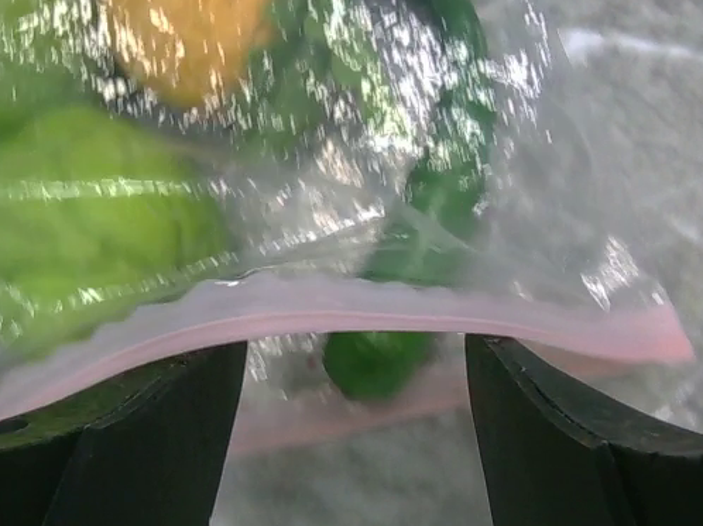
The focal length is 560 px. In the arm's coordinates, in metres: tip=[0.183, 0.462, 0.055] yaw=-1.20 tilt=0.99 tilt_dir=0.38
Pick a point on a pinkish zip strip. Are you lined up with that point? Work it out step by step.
Pinkish zip strip: at (376, 305)
Spot straight below the gripper: (355, 330)
Error right in the picture ~ 0.006 m
Error up in the picture ~ 0.007 m
Picture right, in the arm's axes = (cos(yaw), sin(yaw)) = (cos(-1.20), sin(-1.20)) = (0.362, -0.932)
Picture up, in the arm's axes = (-sin(yaw), cos(yaw)) = (0.932, 0.362)
Move = error right * picture right + error up * picture up = 0.006 * (0.362, -0.932) + 0.007 * (0.932, 0.362) = (0.009, -0.003) m
Target = tip + move = (0.183, 0.462) + (0.009, -0.003) = (0.192, 0.459) m
Length of the move = sqrt(0.009**2 + (-0.003)**2) = 0.009 m
Lined up (within 0.02 m)? 0.009 < 0.02, so yes
